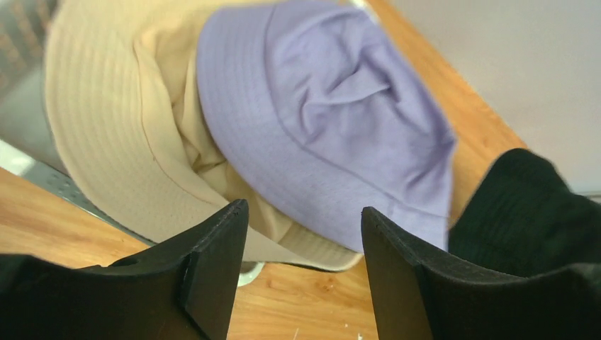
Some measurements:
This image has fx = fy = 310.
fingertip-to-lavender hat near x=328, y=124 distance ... 4.3 in
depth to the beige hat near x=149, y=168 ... 7.7 in
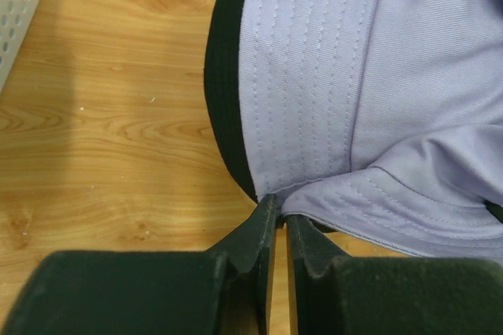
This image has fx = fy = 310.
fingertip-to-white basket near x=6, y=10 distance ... 11.8 in
